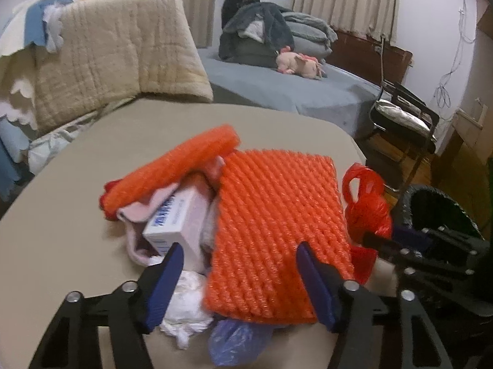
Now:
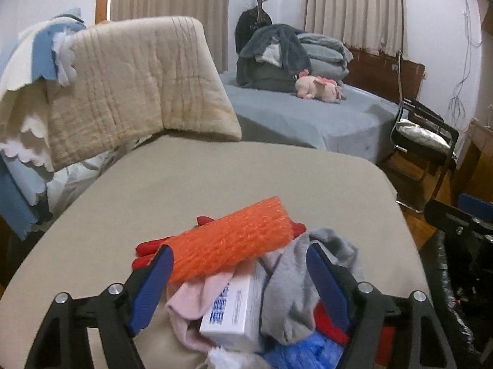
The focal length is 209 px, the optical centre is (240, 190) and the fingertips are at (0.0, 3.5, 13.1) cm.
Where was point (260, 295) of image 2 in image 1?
[205, 212]
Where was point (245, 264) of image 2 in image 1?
[190, 179]
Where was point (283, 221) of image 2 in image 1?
[229, 142]
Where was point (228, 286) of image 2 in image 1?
[173, 197]
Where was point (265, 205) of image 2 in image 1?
[215, 131]
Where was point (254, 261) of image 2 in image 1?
[199, 176]
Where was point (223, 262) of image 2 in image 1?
[170, 175]
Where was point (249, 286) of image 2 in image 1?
[192, 196]
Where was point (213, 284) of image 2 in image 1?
[160, 193]
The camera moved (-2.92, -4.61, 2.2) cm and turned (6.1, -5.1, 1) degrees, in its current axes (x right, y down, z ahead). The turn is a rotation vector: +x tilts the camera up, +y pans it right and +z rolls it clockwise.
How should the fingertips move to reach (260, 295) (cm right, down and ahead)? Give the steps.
In image 1: (205, 212)
Lens distortion: too large to triangulate
Depth by eye ≈ 14.9 cm
Right of the camera ≈ 1.6 cm
Down from the camera ≈ 8.3 cm
From the fingertips = (right, down, depth) - fingertips = (1.6, 8.3, 14.9) - (0.0, 3.5, 13.1) = (1.6, 4.8, 1.8) cm
Between the fingers? no
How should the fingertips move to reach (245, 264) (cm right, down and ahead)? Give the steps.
In image 1: (190, 179)
Lens distortion: small
With the camera's turn undone = (190, 179) rotated by (-6.1, 5.1, -1) degrees = (209, 202)
Parallax in y = 202 - 264 = -62 px
Pixels from centre = 202 - 190 = 12 px
Depth = (focal length · move down - pixels from centre · move ahead) / parallax = (209 · (-4.61) - 12 · 2.2) / (-62) = (-963.49 - 26.4) / (-62) = -989.89 / (-62) = 16.0 cm
Right of the camera ≈ 0.4 cm
Down from the camera ≈ 5.9 cm
From the fingertips = (right, down, depth) - fingertips = (0.4, 5.9, 16.0) - (0.0, 3.5, 13.1) = (0.4, 2.4, 2.9) cm
Between the fingers? no
